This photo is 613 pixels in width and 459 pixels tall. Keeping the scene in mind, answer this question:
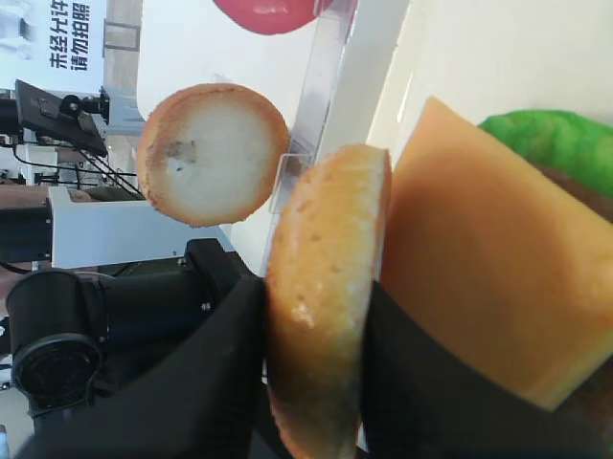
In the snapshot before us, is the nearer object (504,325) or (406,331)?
(406,331)

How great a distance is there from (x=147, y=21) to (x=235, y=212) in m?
0.388

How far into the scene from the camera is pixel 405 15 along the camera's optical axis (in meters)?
0.225

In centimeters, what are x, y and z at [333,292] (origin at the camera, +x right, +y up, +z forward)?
(0.5, -1.7, 10.1)

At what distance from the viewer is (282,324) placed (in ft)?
0.347

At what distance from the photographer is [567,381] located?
12.2 centimetres

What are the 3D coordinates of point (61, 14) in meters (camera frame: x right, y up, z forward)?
(-1.212, 0.982, 2.308)

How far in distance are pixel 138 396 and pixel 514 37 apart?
18.1 centimetres

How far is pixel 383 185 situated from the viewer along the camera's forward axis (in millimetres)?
120

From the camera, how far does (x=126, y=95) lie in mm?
1106

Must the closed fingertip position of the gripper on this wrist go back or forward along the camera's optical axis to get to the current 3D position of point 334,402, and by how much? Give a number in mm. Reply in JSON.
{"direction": "back", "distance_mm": 19}

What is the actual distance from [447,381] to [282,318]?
4.3 cm

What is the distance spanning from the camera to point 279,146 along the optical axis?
0.300 m

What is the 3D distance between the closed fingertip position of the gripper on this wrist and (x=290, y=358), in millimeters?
19

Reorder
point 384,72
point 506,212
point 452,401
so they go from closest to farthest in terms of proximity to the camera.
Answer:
point 452,401
point 506,212
point 384,72

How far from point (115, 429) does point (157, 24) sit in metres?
0.569

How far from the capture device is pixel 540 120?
15.6 centimetres

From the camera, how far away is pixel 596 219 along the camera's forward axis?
0.372 feet

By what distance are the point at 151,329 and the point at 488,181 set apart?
358mm

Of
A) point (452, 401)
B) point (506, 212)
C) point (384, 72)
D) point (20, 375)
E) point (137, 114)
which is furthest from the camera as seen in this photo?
point (137, 114)

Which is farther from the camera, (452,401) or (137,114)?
(137,114)

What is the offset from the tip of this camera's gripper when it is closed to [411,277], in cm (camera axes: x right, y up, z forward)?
(3.6, 0.3, 3.9)

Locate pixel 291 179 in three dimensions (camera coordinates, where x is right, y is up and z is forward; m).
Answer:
(-0.012, 0.023, 0.306)

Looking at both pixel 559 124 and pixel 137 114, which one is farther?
pixel 137 114

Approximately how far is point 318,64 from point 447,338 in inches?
6.29

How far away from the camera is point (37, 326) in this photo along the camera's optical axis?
0.367m

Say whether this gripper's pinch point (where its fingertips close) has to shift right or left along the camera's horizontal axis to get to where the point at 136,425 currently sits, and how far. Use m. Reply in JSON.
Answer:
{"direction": "left", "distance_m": 0.021}
